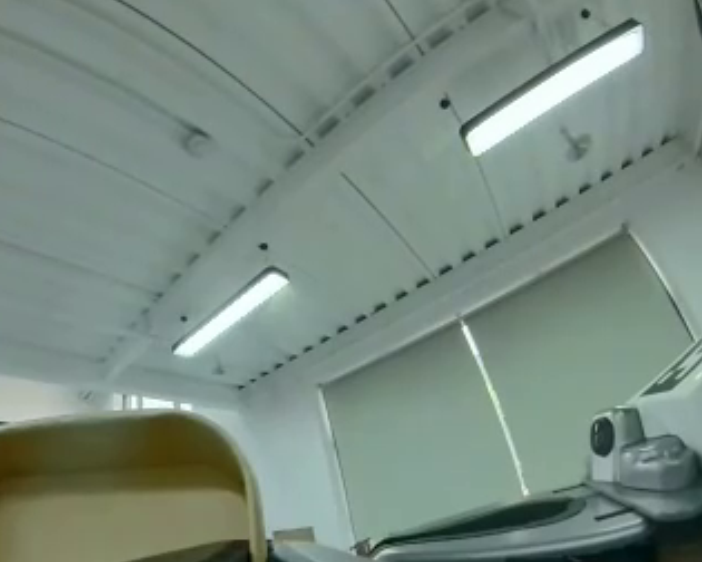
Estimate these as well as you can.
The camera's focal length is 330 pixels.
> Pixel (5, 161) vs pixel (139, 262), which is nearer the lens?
Pixel (5, 161).
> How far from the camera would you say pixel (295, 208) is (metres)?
2.43 m.
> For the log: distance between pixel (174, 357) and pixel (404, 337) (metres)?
2.63 m.
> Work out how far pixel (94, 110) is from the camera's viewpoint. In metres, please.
1.39 m.
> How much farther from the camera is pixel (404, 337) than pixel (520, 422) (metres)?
0.67 m.
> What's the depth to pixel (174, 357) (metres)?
3.38 m.
